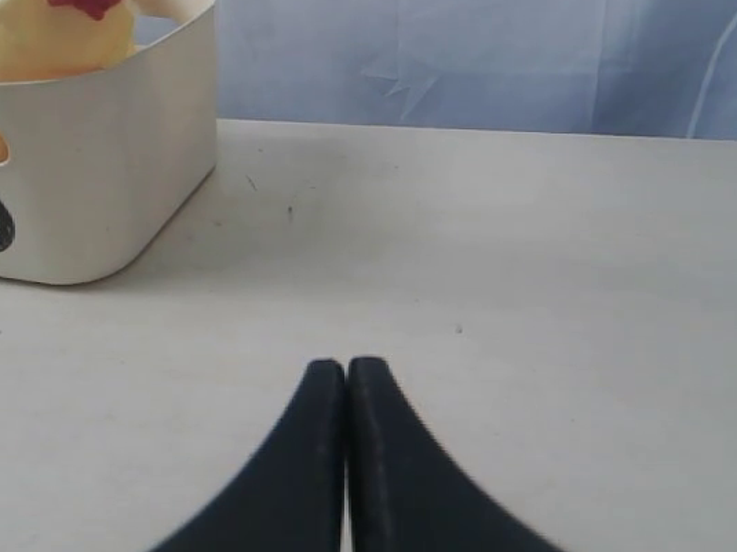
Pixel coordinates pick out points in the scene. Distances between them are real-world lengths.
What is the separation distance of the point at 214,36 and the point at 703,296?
403 millimetres

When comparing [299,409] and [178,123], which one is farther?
[178,123]

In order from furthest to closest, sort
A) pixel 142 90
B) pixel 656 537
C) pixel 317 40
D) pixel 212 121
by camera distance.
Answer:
pixel 317 40, pixel 212 121, pixel 142 90, pixel 656 537

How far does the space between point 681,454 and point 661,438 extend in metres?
0.01

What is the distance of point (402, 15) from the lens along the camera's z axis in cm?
73.5

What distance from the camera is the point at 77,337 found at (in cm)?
40.8

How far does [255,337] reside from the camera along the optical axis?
0.41m

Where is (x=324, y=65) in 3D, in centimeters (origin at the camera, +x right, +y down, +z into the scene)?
(-5.1, -24.6, 77.7)

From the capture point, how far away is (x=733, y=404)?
0.39 m

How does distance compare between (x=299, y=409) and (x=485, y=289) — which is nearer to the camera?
(x=299, y=409)

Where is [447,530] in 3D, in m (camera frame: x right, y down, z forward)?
(0.008, 0.025, 0.070)

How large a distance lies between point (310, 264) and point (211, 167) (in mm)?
167

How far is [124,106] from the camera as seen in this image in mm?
393

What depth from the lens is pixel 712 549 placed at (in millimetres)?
318

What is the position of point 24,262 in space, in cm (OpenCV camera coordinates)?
(-22.1, -0.9, 43.2)

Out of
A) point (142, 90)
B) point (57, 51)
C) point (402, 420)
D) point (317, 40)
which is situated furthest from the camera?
point (317, 40)

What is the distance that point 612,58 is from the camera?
2.460 feet

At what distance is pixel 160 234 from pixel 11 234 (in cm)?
10.8

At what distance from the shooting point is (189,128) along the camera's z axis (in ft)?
1.67

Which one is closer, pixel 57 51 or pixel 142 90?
pixel 57 51

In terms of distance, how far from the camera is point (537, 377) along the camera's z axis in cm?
40.0

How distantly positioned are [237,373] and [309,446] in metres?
0.31

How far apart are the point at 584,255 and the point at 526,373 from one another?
144mm
